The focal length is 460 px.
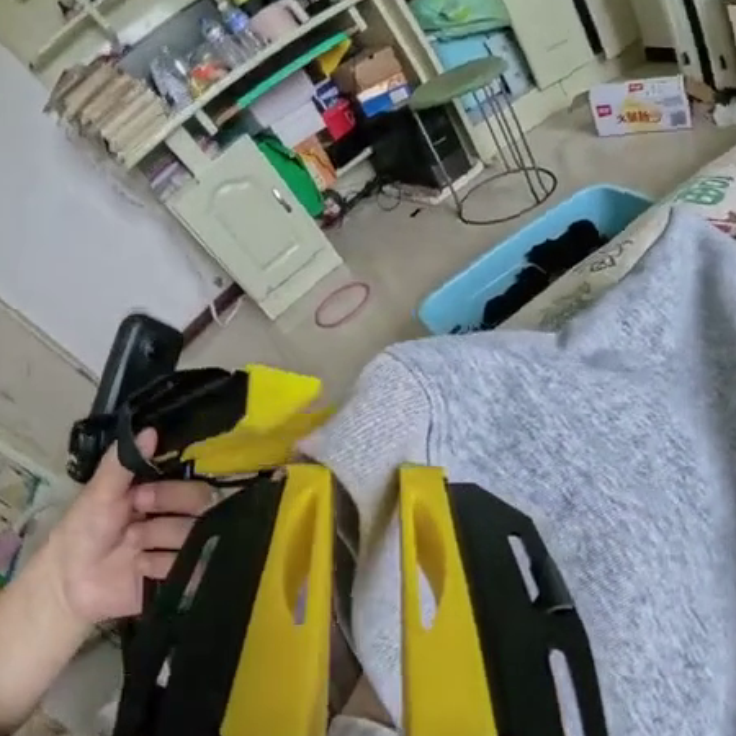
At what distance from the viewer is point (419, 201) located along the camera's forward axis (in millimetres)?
2406

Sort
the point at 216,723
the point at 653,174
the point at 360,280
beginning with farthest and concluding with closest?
1. the point at 360,280
2. the point at 653,174
3. the point at 216,723

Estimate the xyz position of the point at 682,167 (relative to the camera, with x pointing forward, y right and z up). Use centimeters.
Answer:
(152.1, 119.6, 84.8)

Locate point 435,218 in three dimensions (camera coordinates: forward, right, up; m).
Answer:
(2.210, 0.319, 0.727)

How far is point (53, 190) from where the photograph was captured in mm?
2095

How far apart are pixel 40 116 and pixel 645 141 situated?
9.257 ft

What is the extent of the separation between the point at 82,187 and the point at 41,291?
2.047 feet

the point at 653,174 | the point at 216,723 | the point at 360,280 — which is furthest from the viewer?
the point at 360,280

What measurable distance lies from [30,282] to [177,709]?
2905 mm

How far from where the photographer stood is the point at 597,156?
1.851 meters

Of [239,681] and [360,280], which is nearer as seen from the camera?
[239,681]

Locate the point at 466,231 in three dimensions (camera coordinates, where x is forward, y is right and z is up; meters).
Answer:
(1.981, 0.419, 0.601)

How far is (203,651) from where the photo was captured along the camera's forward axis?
0.205 ft

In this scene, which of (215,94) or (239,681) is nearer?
(239,681)

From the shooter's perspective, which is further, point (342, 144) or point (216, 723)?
point (342, 144)

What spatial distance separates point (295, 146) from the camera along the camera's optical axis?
2294 millimetres

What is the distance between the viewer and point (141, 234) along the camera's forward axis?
2.444 m

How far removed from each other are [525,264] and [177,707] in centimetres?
137.0

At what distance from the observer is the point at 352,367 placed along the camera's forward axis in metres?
1.814

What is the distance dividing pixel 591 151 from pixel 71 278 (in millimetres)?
2716

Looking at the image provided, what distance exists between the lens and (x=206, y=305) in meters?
2.871

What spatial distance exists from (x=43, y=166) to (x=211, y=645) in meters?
2.800

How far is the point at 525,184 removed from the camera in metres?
1.989
